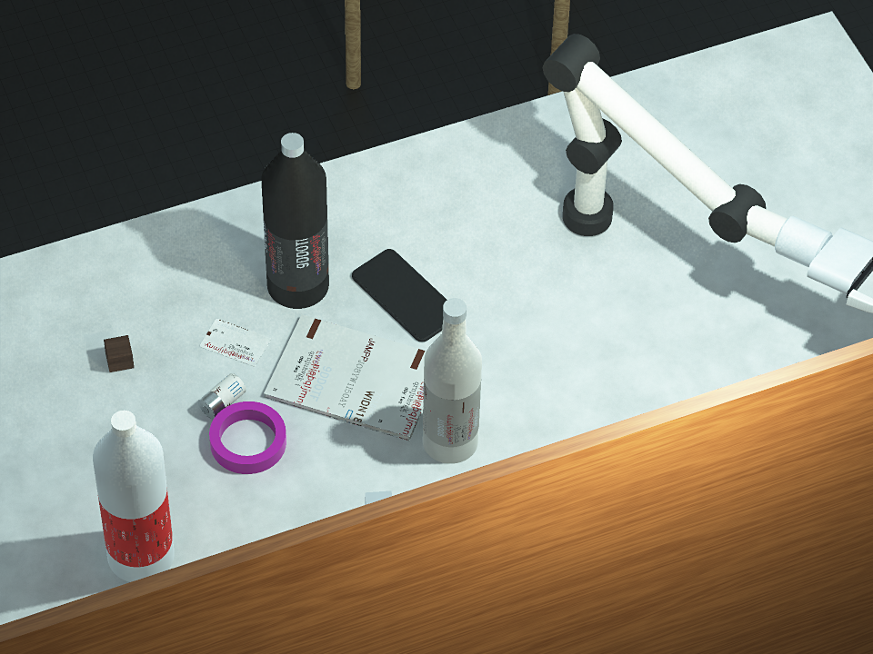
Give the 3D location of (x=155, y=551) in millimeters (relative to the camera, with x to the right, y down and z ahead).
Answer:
(-363, 291, 3604)

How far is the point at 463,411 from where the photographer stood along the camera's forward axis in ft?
12.058

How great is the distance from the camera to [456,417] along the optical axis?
368.3 cm

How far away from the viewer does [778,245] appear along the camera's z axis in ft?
12.248

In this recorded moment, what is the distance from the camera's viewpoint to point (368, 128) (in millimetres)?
5166

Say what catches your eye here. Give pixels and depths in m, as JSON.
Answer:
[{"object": "card", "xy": [235, 342], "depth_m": 3.885}, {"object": "phone", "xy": [402, 293], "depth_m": 3.932}]

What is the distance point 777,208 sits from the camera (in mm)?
4046

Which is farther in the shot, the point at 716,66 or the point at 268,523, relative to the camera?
the point at 716,66

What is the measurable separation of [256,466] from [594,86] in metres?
0.687

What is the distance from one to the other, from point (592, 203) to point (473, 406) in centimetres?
43.7

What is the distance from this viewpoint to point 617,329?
3.910m

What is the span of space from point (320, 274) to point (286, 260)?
0.226ft

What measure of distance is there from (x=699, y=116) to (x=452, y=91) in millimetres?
1142

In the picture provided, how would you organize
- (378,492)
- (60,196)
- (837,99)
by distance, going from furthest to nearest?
(60,196) > (837,99) > (378,492)

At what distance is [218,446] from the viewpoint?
12.312 feet

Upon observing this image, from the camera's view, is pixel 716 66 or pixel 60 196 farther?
pixel 60 196

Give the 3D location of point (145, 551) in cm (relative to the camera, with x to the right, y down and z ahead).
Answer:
(-37.4, 29.0, 359.2)

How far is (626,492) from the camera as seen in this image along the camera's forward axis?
10.431 feet
